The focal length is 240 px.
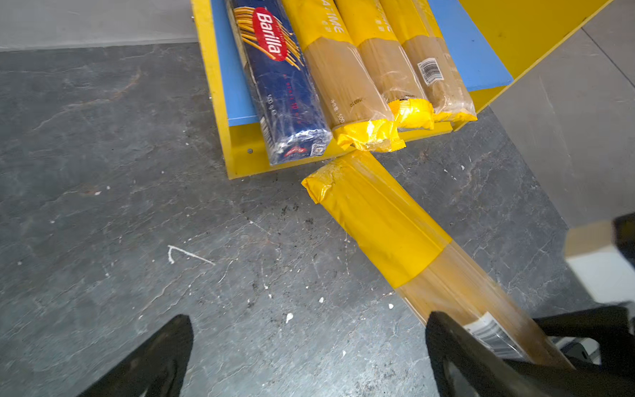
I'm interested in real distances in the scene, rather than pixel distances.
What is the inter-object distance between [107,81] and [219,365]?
0.459 m

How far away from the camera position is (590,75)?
49.7 cm

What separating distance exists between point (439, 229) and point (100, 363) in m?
0.398

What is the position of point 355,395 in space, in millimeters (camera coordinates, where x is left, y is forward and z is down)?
(-50, 335, 247)

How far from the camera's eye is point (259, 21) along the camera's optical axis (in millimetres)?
270

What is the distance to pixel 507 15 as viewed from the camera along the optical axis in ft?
1.371

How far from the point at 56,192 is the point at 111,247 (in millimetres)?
111

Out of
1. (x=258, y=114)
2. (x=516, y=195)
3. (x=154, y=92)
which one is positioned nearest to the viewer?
(x=258, y=114)

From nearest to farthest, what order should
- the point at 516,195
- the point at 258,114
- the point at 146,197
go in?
the point at 258,114, the point at 146,197, the point at 516,195

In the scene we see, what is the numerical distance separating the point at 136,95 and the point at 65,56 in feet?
0.443

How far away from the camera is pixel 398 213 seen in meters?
0.219

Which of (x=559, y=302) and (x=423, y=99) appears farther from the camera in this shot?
(x=559, y=302)

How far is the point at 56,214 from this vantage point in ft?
1.043

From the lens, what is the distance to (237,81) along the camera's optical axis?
28.5 centimetres

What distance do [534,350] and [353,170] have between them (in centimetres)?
18.3

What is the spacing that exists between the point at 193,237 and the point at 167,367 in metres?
0.296

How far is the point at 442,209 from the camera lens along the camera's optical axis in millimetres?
477

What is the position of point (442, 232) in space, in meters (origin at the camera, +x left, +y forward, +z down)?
(-0.110, 0.217, 0.027)

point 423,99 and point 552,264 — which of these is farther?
point 552,264

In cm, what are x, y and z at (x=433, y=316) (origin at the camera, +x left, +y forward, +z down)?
(-4.4, 9.5, 4.2)

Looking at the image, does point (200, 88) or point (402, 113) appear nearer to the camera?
point (402, 113)

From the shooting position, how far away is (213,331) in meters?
0.316

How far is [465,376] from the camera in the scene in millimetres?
77
